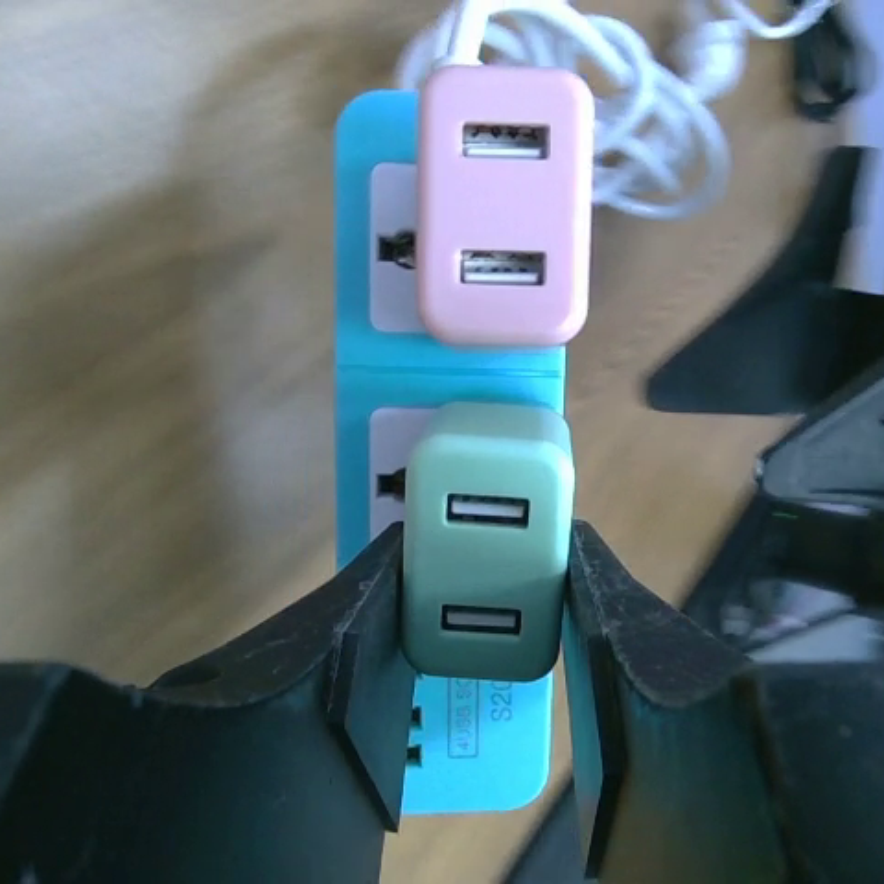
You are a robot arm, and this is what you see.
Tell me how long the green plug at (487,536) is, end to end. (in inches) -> 1.9 inches
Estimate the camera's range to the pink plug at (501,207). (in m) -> 0.117 metres
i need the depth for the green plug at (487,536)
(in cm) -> 11.4 centimetres
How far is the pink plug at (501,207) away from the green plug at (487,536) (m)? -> 0.053 metres
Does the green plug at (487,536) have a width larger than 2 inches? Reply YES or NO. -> NO
